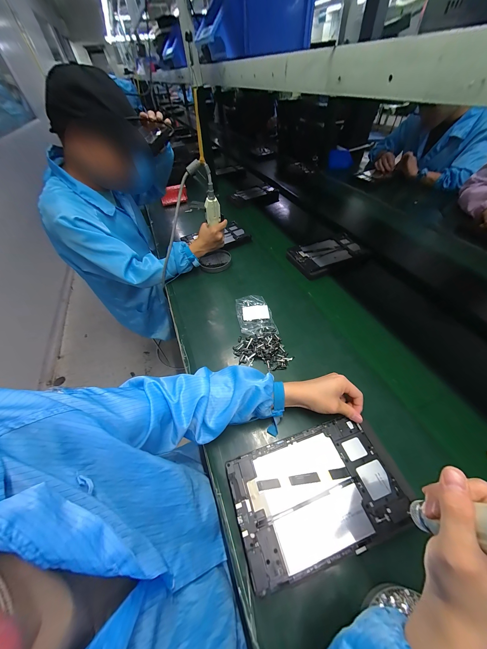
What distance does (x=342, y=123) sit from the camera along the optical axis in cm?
125.9

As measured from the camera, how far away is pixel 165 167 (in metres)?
0.771

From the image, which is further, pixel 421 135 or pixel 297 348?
pixel 421 135

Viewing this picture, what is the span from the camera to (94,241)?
61.1 cm

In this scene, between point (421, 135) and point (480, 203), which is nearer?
point (480, 203)

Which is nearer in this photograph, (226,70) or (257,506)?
(257,506)

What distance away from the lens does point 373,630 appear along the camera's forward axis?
0.187 metres

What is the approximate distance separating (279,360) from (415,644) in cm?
37.5

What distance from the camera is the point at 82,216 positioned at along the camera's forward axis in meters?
0.590

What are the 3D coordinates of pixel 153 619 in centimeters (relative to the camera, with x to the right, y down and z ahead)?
(-9.6, 31.3, 22.8)

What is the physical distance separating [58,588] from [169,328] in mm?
862

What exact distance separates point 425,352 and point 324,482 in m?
0.643

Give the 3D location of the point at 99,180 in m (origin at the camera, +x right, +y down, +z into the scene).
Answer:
(-0.481, -0.482, 0.718)

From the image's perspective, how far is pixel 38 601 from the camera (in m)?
0.158

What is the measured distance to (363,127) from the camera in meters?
1.330

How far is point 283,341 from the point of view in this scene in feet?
1.765

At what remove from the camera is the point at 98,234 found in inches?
24.07

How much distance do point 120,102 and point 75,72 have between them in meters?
0.098

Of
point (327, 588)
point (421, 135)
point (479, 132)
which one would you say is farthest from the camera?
point (421, 135)

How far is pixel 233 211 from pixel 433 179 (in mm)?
950

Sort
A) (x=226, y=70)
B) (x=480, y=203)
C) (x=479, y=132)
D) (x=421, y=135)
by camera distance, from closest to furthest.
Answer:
(x=226, y=70) → (x=480, y=203) → (x=479, y=132) → (x=421, y=135)

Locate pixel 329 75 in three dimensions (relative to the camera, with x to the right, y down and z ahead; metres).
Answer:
(0.137, -0.395, 0.341)

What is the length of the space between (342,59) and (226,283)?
0.514 m
